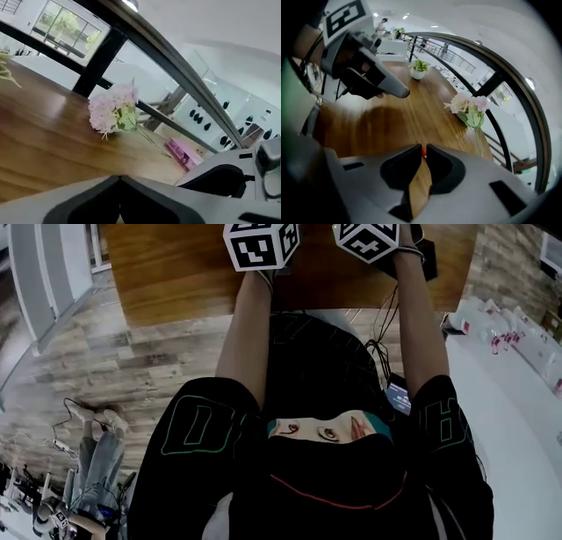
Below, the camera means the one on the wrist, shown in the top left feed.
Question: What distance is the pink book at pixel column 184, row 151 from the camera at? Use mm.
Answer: The depth is 459 mm.

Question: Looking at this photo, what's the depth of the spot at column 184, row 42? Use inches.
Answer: 113.1 in or so.

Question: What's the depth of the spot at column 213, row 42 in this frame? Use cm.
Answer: Close to 220.3 cm.

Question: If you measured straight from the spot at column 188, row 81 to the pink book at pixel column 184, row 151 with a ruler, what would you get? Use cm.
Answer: The distance is about 27.5 cm.

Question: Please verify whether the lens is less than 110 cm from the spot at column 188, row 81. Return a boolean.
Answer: true

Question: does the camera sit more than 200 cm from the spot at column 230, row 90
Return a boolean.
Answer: true

